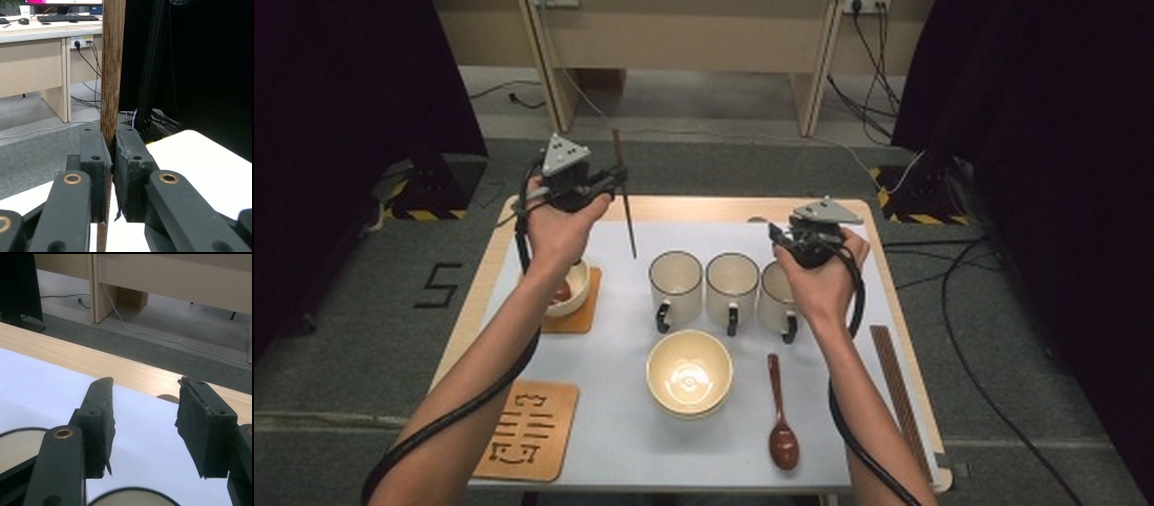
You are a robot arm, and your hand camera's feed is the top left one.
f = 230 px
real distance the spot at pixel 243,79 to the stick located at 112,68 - 1.28 m.
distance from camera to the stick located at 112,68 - 0.09 m.
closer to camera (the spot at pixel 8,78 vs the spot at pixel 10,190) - The spot at pixel 10,190.
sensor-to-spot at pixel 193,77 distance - 1.42 m.
